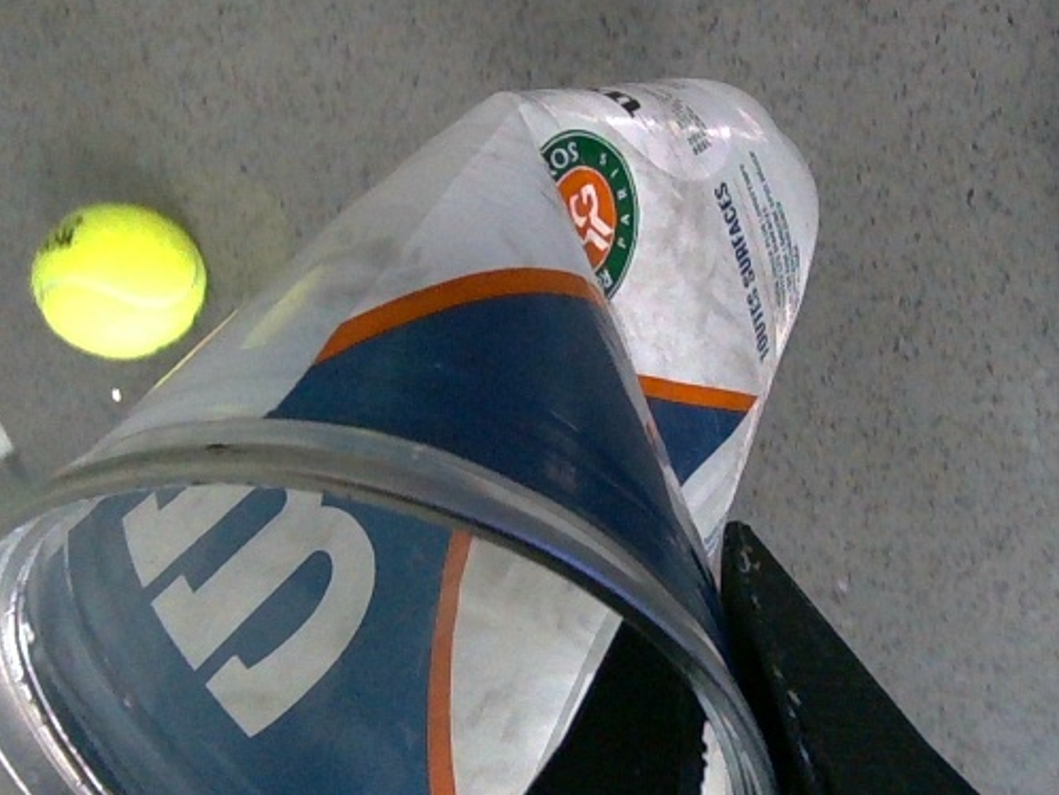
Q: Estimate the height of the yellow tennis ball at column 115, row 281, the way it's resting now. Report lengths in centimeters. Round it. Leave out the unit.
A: 6
